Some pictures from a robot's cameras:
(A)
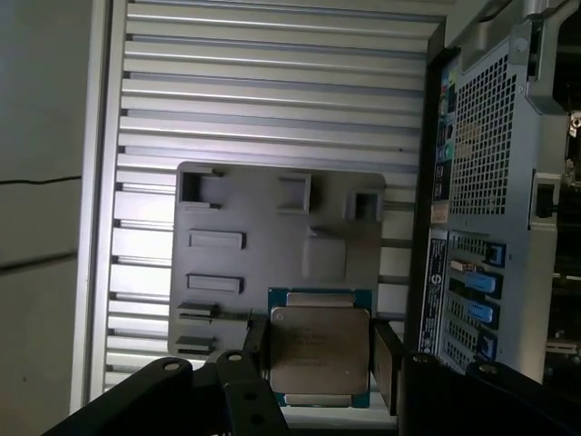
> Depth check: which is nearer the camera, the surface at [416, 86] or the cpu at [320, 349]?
cpu at [320, 349]
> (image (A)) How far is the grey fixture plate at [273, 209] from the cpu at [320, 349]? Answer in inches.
9.1
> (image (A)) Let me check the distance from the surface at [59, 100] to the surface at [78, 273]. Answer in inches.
44.3
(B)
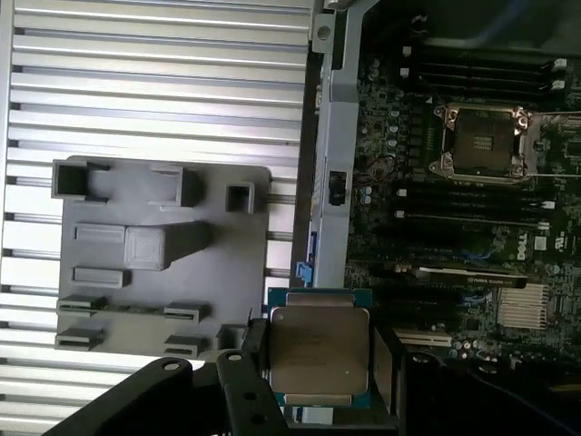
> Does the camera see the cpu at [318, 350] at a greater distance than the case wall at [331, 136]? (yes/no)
No
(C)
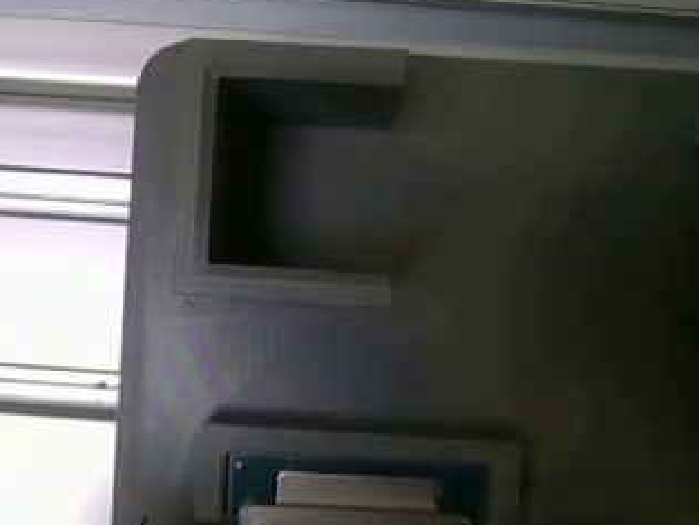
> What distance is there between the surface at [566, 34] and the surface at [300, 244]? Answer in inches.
2.7
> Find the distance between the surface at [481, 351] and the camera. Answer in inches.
6.7
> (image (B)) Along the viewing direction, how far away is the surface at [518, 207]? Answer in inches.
14.0
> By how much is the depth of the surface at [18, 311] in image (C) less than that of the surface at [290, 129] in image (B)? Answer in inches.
8.1
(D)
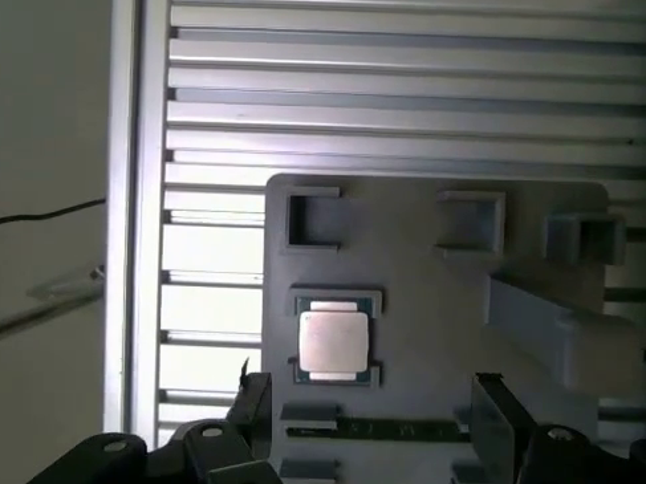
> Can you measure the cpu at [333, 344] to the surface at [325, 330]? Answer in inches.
0.4
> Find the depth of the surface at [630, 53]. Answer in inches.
12.8
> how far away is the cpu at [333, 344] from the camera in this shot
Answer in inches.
12.7
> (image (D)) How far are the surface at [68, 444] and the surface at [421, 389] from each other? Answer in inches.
45.7
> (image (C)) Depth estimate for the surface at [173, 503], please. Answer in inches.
6.5
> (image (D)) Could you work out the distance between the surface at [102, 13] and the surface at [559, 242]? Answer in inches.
46.6
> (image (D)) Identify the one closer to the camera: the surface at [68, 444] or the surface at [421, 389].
surface at [421, 389]
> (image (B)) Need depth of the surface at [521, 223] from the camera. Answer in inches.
14.0
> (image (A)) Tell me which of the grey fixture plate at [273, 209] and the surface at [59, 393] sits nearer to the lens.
grey fixture plate at [273, 209]
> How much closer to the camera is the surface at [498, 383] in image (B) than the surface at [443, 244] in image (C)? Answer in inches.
2.6
